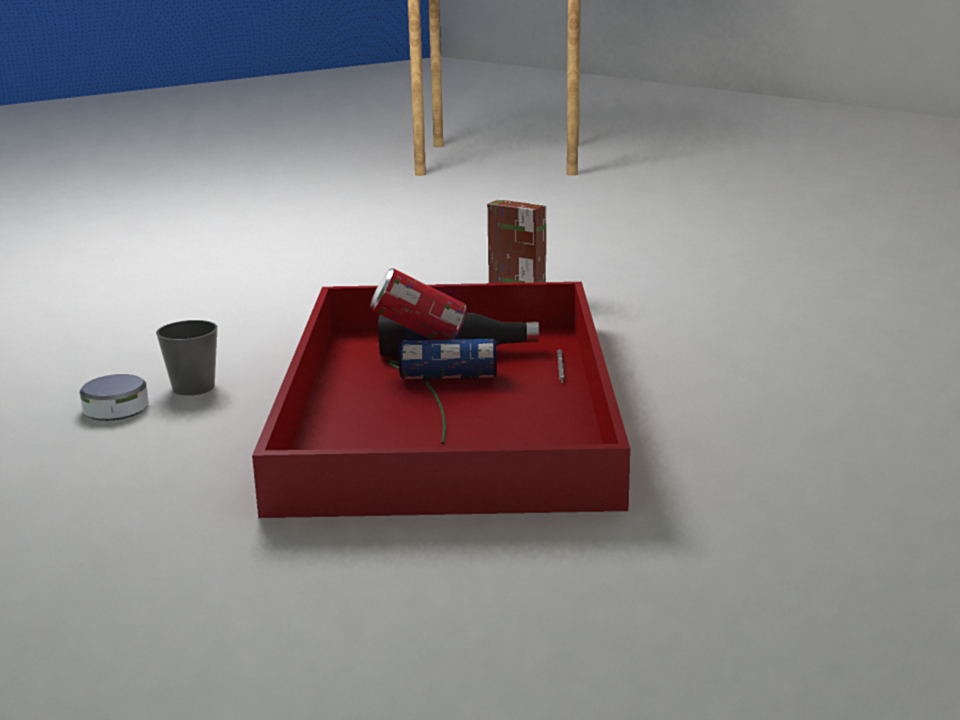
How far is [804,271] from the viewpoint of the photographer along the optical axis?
81.45 inches

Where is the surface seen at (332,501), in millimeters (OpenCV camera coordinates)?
(-158, 152, 1246)

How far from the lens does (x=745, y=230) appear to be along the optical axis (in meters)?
2.342

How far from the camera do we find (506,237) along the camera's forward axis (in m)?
1.907

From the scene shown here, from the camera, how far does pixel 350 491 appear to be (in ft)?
4.074

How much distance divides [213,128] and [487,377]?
2317 millimetres

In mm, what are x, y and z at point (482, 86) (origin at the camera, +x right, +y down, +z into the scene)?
(9, -1038, 4403)

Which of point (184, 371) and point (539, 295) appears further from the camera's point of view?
point (539, 295)

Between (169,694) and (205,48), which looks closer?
(169,694)

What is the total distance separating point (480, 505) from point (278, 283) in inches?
36.87

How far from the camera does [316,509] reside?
124.9 centimetres

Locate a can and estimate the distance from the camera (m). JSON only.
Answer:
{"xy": [448, 359], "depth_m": 1.575}

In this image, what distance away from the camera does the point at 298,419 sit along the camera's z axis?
1.466 metres

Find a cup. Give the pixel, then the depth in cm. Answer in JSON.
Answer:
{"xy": [189, 355], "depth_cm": 155.2}

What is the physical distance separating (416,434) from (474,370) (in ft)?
0.575

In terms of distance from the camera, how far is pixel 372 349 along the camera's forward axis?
1728 millimetres

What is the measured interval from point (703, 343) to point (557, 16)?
3.312 meters

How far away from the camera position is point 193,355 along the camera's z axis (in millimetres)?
1554

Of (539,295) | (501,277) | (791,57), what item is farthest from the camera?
(791,57)
